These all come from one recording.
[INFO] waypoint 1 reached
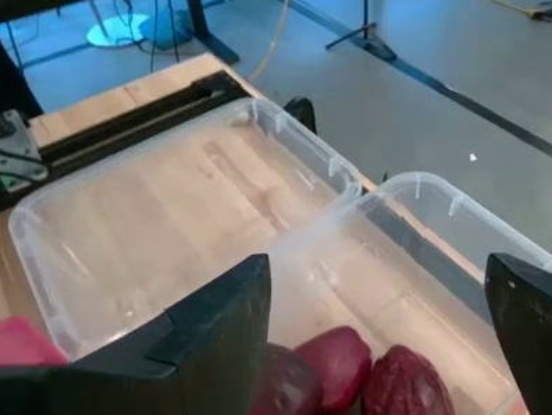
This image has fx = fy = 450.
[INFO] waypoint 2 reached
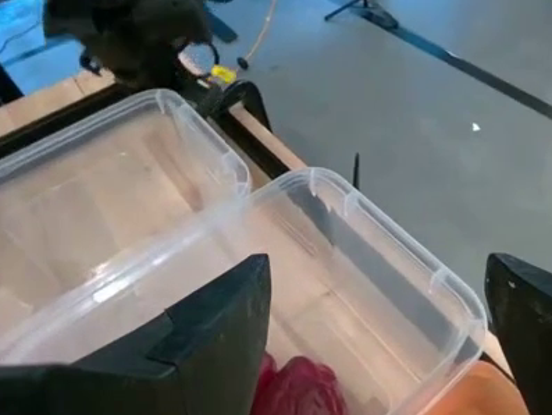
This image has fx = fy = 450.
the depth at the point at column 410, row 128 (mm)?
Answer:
1829 millimetres.
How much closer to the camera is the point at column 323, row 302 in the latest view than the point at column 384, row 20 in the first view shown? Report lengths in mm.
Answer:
2335 millimetres.
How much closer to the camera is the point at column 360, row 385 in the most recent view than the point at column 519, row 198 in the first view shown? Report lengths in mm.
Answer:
1270 millimetres.
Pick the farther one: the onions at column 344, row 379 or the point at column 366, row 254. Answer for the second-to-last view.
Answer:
The point at column 366, row 254.
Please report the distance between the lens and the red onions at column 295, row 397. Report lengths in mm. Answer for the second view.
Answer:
323 millimetres.
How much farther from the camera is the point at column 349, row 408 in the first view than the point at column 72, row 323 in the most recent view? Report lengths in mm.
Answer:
51 millimetres.
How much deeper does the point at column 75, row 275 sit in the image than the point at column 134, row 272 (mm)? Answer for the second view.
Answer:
209 millimetres.
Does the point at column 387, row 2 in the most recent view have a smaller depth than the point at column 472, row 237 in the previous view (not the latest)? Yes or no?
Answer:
No.
